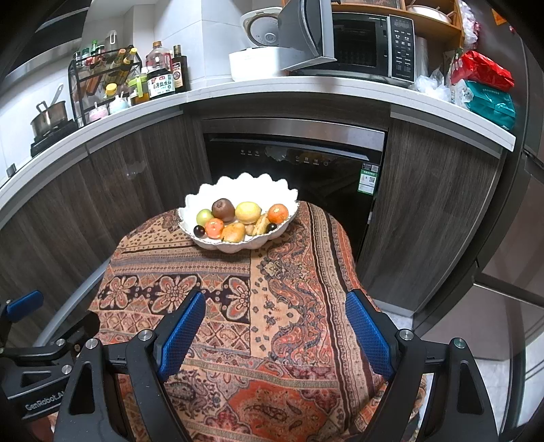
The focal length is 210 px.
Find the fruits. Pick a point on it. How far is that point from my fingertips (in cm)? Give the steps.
Where the fingertips would meet: at (276, 292), depth ≈ 12.9 cm
Fruits: at (243, 219), depth ≈ 48.0 cm
Ahead = object depth − fingertip depth = 48.0 − 12.9 = 35.1 cm
Right of the fingertips ≈ -7.2 cm
Down from the fingertips ≈ -7.0 cm
Total distance = √(ahead² + right² + down²) = √(35.1² + (-7.2)² + (-7.0)²) = 36.5 cm
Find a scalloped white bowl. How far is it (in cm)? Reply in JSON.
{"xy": [238, 190], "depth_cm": 57.3}
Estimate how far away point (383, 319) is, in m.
0.083
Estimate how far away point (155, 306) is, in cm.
33.8
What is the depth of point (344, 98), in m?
0.395
